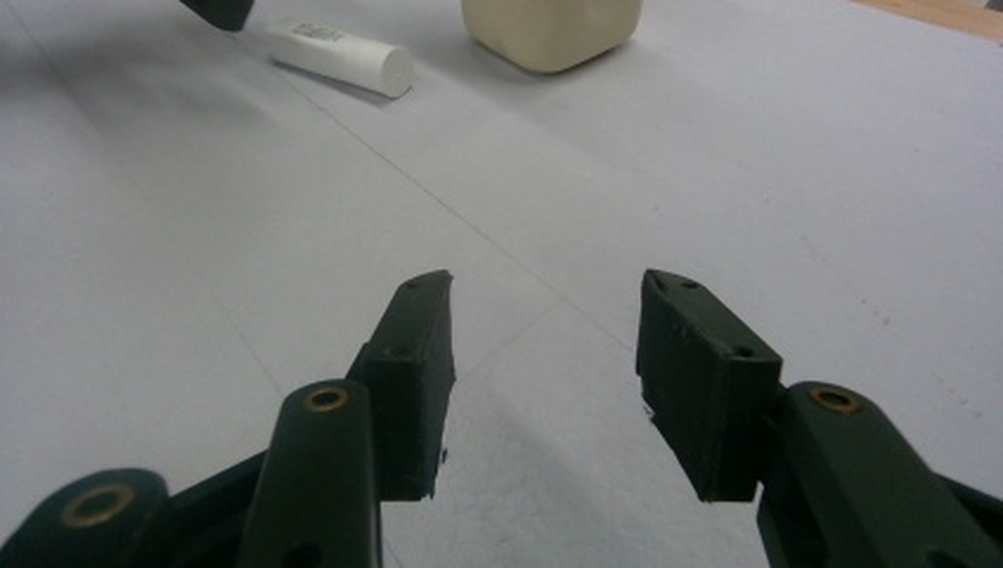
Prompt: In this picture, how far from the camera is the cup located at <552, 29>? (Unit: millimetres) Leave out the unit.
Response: 246

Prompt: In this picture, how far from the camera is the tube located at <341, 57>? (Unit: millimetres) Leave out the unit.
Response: 261

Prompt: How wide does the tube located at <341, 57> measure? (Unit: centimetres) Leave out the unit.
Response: 2.2

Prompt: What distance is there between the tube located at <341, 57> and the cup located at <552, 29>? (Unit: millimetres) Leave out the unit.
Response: 107

